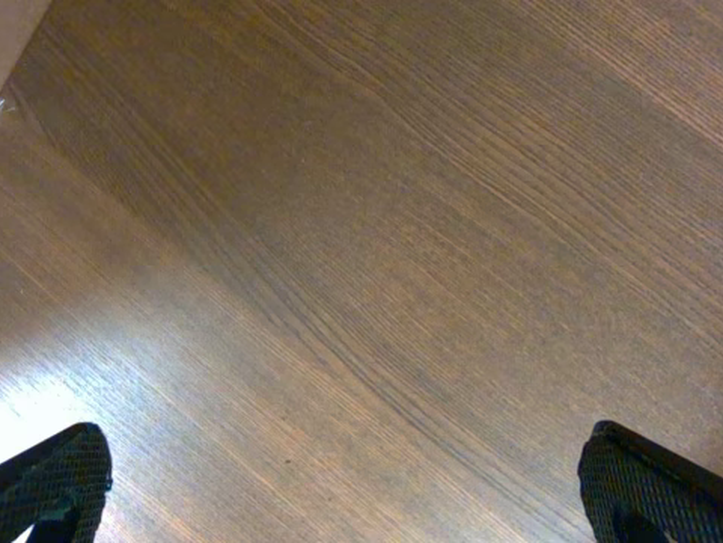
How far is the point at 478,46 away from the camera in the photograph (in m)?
0.335

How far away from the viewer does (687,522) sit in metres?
0.067

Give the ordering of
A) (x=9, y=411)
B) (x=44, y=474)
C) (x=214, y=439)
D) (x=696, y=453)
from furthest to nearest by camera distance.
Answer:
(x=9, y=411), (x=214, y=439), (x=696, y=453), (x=44, y=474)

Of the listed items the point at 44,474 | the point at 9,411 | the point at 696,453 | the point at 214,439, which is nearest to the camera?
the point at 44,474

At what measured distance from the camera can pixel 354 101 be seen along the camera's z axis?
0.351m

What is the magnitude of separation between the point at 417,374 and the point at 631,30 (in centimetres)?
26.9

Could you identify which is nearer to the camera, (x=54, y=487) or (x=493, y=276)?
(x=54, y=487)

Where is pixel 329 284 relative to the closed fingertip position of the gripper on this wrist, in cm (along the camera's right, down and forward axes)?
(-2.2, -2.5, 26.2)

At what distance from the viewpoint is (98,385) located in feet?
1.285

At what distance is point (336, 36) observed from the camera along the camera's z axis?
351 mm

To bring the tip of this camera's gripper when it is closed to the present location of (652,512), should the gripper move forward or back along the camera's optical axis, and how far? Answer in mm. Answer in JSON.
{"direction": "back", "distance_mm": 20}

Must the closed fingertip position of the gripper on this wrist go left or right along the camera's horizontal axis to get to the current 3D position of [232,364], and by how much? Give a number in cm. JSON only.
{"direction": "left", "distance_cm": 9.6}

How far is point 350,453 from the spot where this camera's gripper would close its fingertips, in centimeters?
28.2

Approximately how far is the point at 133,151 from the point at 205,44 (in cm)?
10.0

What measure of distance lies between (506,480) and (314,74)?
1.047ft

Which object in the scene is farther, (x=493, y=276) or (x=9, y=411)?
(x=9, y=411)

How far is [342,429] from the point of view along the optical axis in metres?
0.359

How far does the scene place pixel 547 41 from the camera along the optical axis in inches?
12.91

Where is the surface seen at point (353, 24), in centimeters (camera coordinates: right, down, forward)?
(-0.6, -17.6, 34.9)

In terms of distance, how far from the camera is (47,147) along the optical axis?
39.3 cm

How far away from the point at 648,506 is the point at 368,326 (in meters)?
0.281

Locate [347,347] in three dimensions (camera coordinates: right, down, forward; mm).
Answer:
(-11, 55, 356)

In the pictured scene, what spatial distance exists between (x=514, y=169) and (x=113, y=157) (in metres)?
0.305

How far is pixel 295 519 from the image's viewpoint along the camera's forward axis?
367mm

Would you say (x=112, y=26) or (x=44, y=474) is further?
(x=112, y=26)

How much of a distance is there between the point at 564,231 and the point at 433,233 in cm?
8.7

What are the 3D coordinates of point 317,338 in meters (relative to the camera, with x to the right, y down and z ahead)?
(-0.033, 0.049, 0.360)
